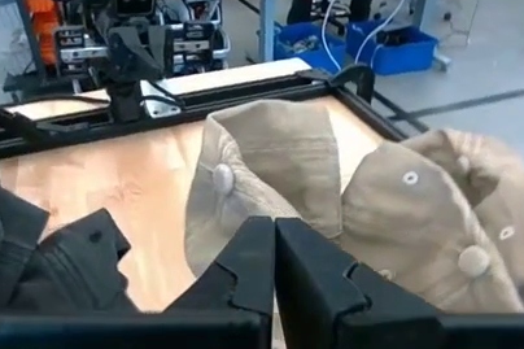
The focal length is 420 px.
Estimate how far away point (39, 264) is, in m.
0.269
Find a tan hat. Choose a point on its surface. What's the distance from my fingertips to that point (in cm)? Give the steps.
Where the fingertips would meet: at (274, 226), depth ≈ 10.9 cm
Tan hat: at (414, 235), depth ≈ 26.7 cm
Forward = object depth − fingertip depth = 26.7 − 10.9 = 15.8 cm
Right of the fingertips ≈ 10.5 cm
Down from the fingertips ≈ 3.3 cm
Distance = √(forward² + right² + down²) = √(15.8² + 10.5² + 3.3²) = 19.3 cm
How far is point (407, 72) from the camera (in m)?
3.067
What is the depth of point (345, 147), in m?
0.641
